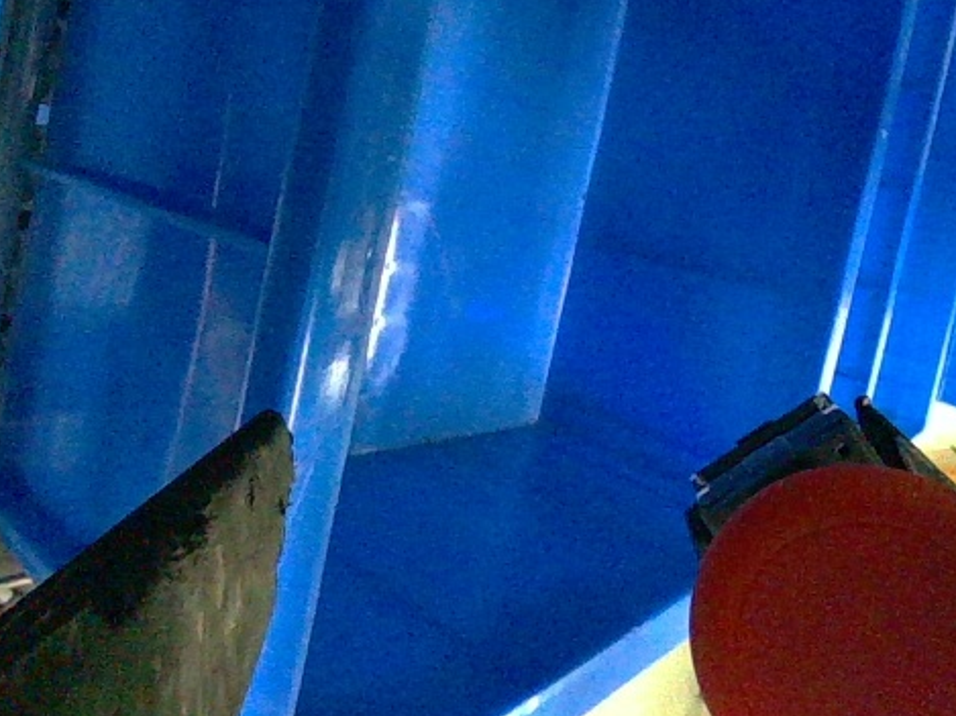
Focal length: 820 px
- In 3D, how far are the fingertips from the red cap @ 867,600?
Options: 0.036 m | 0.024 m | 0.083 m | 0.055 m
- 0.036 m
